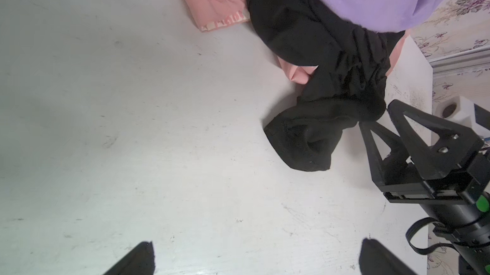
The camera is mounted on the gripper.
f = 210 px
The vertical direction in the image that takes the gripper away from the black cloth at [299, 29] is down.
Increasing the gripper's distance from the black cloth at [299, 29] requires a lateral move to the left.
